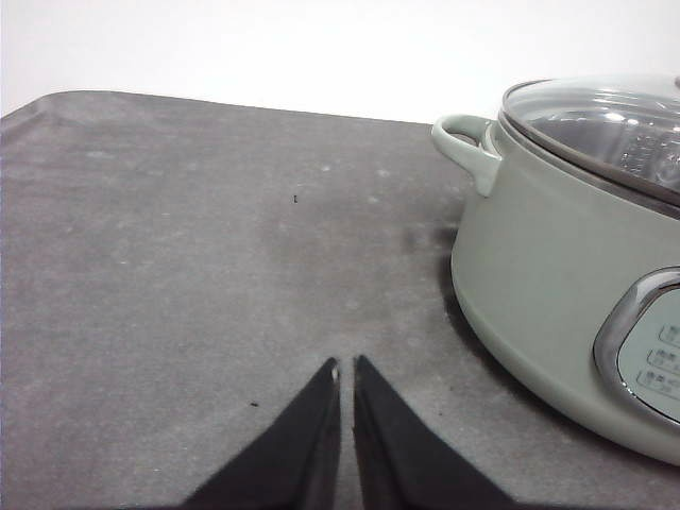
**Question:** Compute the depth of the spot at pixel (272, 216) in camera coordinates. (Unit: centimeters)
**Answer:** 43.6

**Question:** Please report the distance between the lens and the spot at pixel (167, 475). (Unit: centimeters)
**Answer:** 22.1

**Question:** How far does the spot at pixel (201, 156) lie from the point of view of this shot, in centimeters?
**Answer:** 53.2

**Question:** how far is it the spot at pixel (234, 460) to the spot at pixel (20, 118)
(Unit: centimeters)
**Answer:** 64.4

